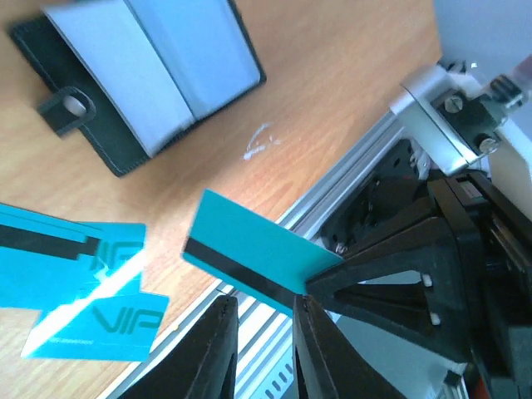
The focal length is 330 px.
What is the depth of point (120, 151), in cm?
22.4
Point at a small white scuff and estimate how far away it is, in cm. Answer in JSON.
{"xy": [250, 151], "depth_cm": 29.7}
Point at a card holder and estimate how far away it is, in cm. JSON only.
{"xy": [78, 104], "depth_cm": 17.7}
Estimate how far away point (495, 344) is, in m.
0.132
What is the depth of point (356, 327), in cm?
42.1
